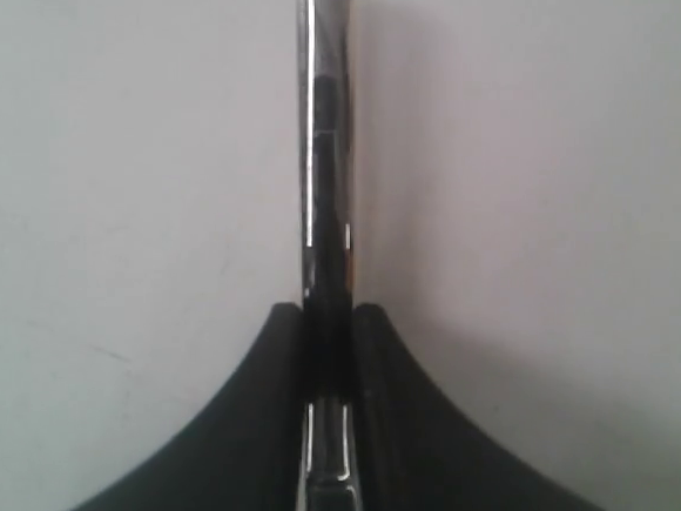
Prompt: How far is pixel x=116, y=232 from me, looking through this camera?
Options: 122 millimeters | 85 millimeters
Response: 122 millimeters

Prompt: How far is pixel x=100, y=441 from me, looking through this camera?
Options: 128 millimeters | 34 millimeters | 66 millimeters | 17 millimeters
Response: 128 millimeters

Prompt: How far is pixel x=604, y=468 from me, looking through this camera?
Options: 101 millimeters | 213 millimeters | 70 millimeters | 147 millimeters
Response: 147 millimeters

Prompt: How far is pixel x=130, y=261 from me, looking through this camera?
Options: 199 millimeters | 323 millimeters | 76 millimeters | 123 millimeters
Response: 123 millimeters

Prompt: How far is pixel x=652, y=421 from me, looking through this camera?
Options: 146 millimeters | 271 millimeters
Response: 146 millimeters

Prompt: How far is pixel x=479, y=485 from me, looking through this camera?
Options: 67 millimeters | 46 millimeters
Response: 67 millimeters

